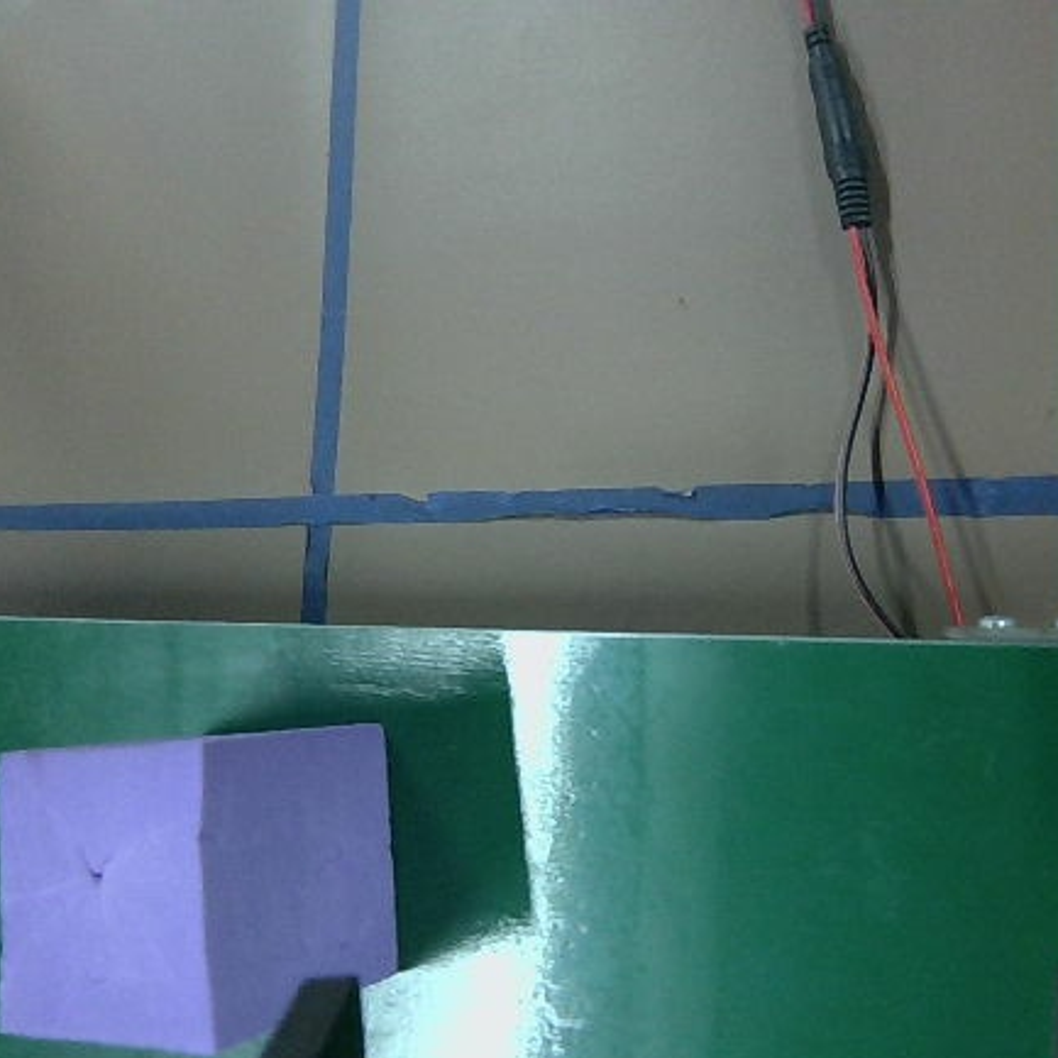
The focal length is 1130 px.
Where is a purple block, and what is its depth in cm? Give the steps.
Pixel: (182, 878)
Endpoints: (0, 906), (392, 883)
Span in pixels = sqrt((392 - 0)^2 + (906 - 883)^2) = 393 px
Real span ≈ 8.8 cm
Distance from the camera = focal length * real span / span in pixels = 1130 * 8.8 / 393 = 25.3 cm
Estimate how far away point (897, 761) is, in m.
0.226
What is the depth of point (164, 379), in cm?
40.8
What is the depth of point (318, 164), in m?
0.389
